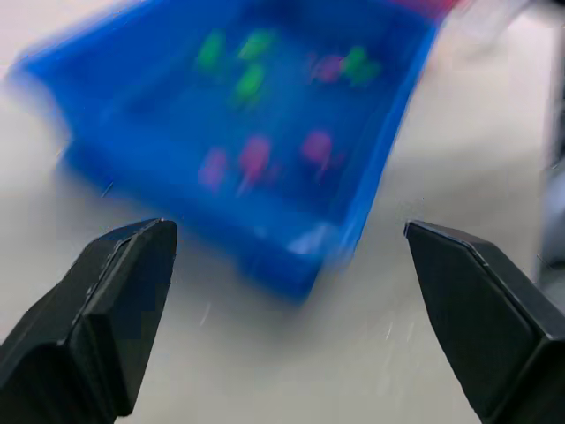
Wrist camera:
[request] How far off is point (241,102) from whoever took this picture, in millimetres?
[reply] 265
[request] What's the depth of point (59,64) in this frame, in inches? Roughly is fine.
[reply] 7
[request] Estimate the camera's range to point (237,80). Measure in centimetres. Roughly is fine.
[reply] 28
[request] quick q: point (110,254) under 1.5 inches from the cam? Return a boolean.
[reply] False
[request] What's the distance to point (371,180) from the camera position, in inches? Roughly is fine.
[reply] 7
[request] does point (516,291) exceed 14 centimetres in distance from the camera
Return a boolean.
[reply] False
